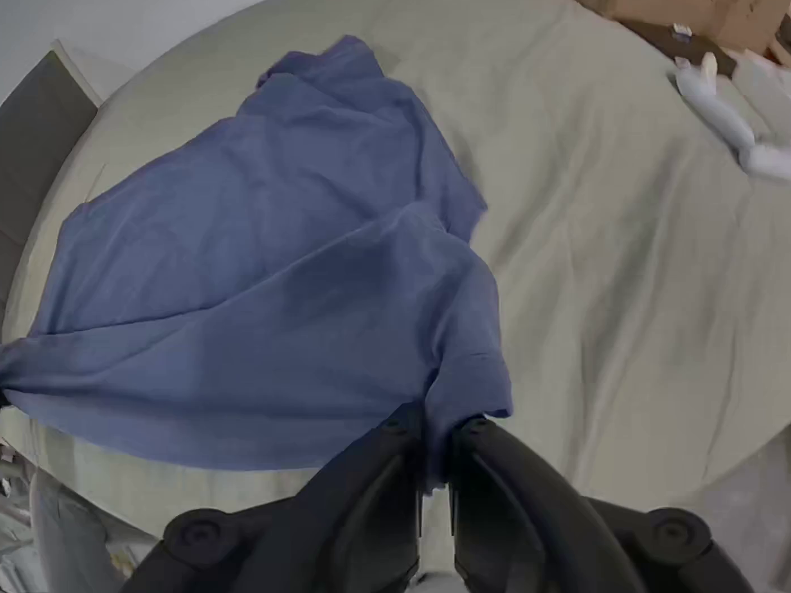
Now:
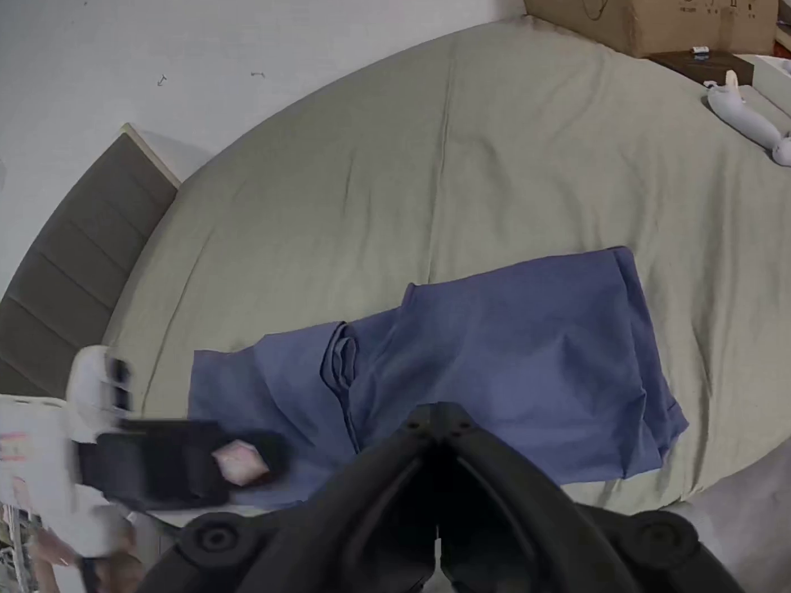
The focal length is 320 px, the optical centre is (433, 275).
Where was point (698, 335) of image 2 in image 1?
[588, 361]
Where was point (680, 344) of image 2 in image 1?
[561, 369]
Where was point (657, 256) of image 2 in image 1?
[559, 247]
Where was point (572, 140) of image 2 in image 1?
[493, 87]
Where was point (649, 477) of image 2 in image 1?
hidden
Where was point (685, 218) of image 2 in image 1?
[609, 205]
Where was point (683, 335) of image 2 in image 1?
[567, 358]
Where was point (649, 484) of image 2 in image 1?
hidden
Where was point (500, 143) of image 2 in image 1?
[406, 79]
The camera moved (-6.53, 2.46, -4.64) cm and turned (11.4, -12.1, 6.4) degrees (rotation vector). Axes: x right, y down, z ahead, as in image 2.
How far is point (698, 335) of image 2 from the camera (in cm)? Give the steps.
Same point in image 1: (588, 361)
Lens distortion: too large to triangulate
Estimated depth ≈ 18.1 cm
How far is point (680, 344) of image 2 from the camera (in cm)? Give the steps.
Same point in image 1: (561, 369)
Lens distortion: too large to triangulate
Estimated depth ≈ 18.4 cm
